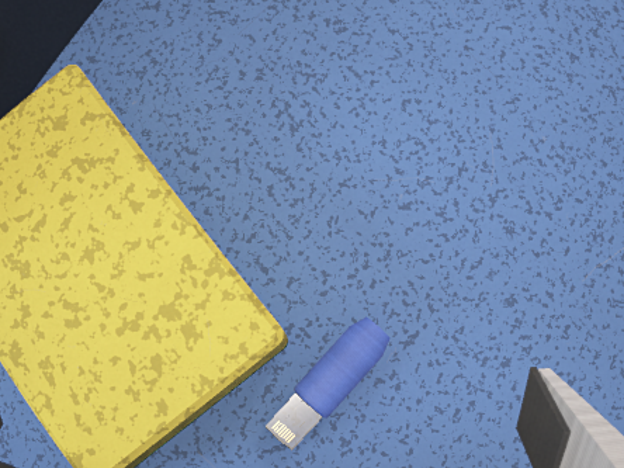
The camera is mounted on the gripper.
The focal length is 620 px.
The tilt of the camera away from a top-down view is 13°.
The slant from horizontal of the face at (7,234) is 0°.
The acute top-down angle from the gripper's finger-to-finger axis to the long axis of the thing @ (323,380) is 48°.
